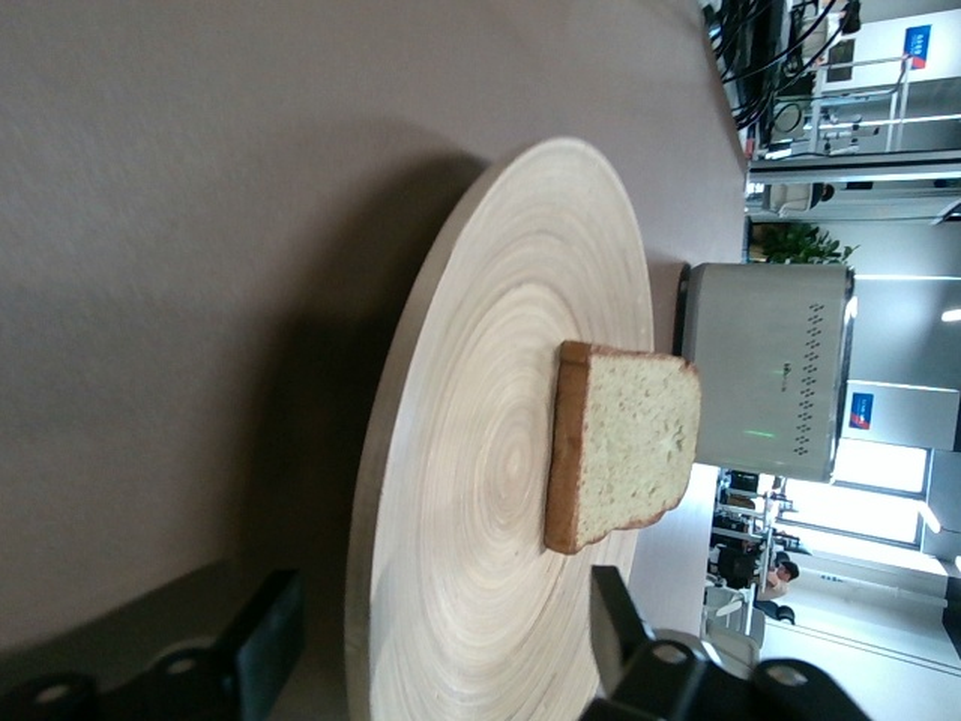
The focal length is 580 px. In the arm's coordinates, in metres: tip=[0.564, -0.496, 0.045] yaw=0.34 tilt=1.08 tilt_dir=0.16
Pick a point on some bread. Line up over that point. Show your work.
Bread: at (625, 404)
Going straight down, the gripper lands at: (389, 567)
Gap right in the image ≈ 0.200 m
Gap up in the image ≈ -0.004 m
Image right, in the arm's axes = (cos(yaw), sin(yaw)) = (cos(0.34), sin(0.34)) = (0.943, 0.333)
Image up, in the arm's axes = (-sin(yaw), cos(yaw)) = (-0.333, 0.943)
Move = gap right × image right + gap up × image up = 0.200 × (0.943, 0.333) + (-0.004) × (-0.333, 0.943) = (0.190, 0.063) m
New position = tip + move = (0.564, -0.496) + (0.190, 0.063) = (0.754, -0.433) m
Distance to move = √(0.190² + 0.063²) = 0.200 m
Lined up to begin with (within 0.02 m)? 0.200 ≥ 0.02, so no
